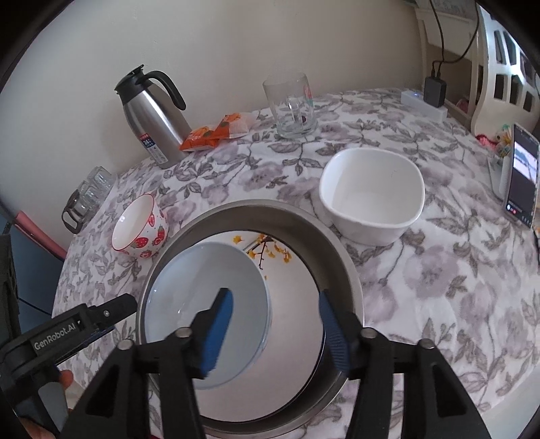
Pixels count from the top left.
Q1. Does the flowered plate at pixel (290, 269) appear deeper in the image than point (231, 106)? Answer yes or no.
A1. No.

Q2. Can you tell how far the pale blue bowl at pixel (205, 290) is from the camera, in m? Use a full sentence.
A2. The pale blue bowl at pixel (205, 290) is at a depth of 0.179 metres.

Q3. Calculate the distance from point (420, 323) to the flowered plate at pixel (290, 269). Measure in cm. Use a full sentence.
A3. The distance of point (420, 323) from the flowered plate at pixel (290, 269) is about 14.5 centimetres.

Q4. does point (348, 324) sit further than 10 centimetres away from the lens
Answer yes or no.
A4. No.

